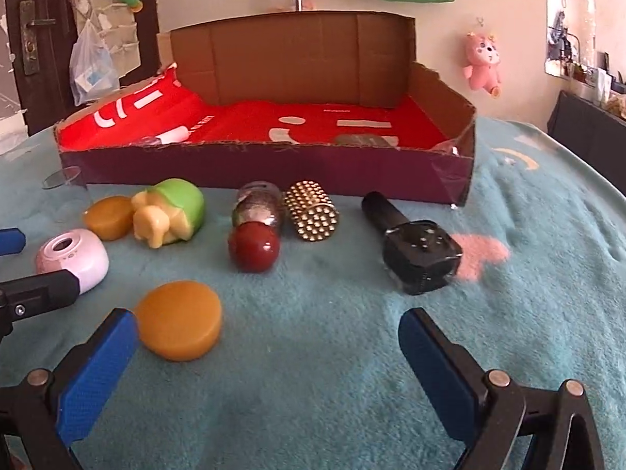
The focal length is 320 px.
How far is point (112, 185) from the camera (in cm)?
26.8
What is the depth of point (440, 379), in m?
0.070
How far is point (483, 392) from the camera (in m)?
0.055
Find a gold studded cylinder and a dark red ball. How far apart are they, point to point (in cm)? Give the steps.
Gold studded cylinder: pixel (313, 214), depth ≈ 17.3 cm
Dark red ball: pixel (253, 243), depth ≈ 15.5 cm
Gap across the image ≈ 3.5 cm
Depth gap = 17.3 - 15.5 = 1.8 cm
Straight-line distance = √(gap across the image² + depth gap²) = √(3.5² + 1.8²) = 3.9 cm
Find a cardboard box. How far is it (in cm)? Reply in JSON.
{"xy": [350, 58], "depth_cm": 38.2}
